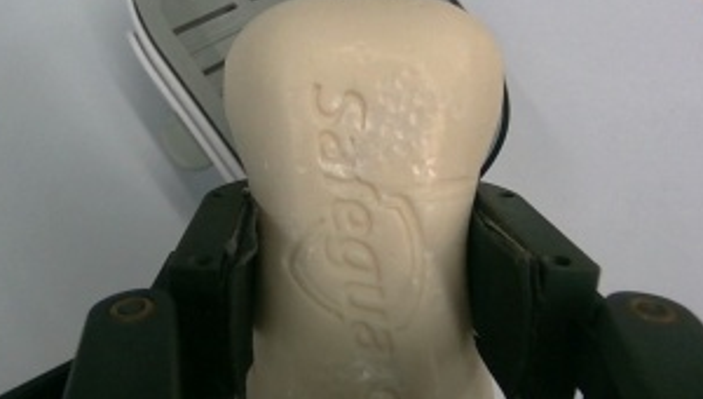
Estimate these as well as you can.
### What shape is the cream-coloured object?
rounded bar, narrower in the middle

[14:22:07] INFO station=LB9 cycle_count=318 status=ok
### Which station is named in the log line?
LB9

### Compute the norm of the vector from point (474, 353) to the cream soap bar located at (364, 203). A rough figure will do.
They're about 35 millimeters apart.

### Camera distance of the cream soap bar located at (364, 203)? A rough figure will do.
83 millimeters or so.

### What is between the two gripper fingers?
a bar of soap

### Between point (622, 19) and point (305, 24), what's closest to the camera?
I'd say point (305, 24).

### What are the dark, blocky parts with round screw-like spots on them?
gripper fingers

